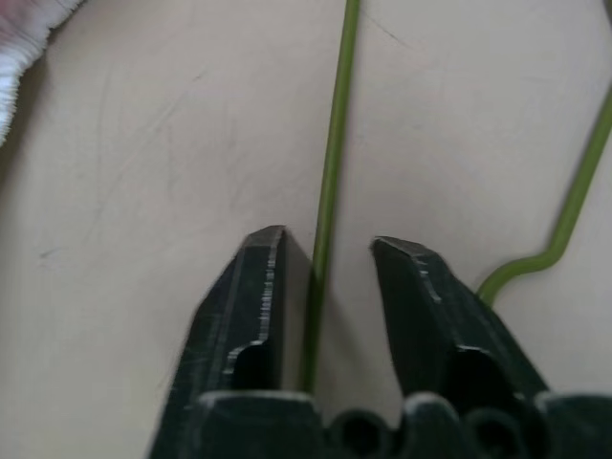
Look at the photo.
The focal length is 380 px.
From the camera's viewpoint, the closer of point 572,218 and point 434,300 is point 434,300.
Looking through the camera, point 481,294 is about 103 millimetres away.
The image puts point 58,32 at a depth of 111 millimetres.
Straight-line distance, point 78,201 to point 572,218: 142 millimetres.
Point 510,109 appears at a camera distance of 111 millimetres.
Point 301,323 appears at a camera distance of 101 millimetres.
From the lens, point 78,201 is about 108 millimetres away.
